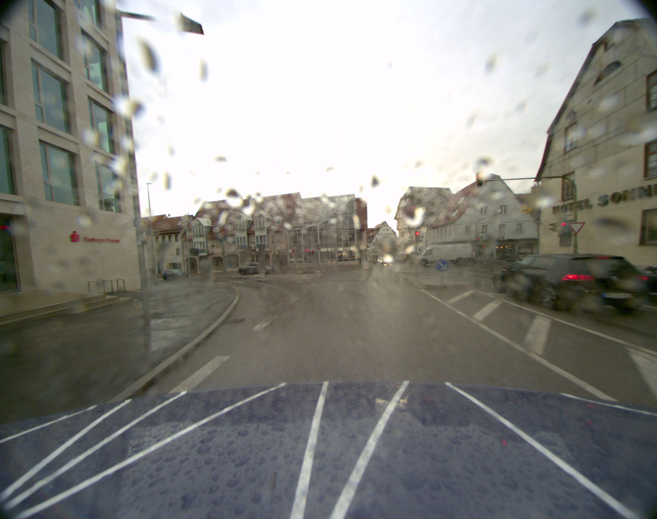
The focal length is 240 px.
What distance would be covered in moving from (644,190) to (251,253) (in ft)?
144

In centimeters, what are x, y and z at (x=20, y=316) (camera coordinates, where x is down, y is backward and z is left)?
(166, -673, 887)

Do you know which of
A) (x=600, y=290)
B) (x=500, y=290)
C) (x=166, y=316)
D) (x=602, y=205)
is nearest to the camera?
(x=600, y=290)

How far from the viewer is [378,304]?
7.93 metres

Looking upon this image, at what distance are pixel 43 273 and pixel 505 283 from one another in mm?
20009

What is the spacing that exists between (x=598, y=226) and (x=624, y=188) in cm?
225

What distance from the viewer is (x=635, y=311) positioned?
5296 mm

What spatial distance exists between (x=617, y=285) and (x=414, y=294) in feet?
16.8

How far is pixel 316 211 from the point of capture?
128 ft

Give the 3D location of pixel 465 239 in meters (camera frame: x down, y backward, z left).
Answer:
(-2.83, -33.86, -19.44)

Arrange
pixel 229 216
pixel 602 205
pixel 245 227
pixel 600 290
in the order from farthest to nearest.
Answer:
pixel 229 216 → pixel 245 227 → pixel 602 205 → pixel 600 290

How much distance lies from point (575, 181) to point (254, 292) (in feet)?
68.5

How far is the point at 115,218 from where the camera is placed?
49.8 feet

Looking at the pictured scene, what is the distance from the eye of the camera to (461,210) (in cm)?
3514

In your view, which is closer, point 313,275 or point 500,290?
point 500,290

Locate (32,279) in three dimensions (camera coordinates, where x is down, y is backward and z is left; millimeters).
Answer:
(903, -10751, 13590)

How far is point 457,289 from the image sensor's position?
32.1 feet

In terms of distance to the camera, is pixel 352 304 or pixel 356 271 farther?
pixel 356 271

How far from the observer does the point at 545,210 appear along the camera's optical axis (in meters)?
17.7

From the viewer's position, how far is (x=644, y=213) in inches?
438

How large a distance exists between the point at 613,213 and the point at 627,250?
2.14m

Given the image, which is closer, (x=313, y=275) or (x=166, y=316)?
(x=166, y=316)

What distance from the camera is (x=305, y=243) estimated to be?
125 feet
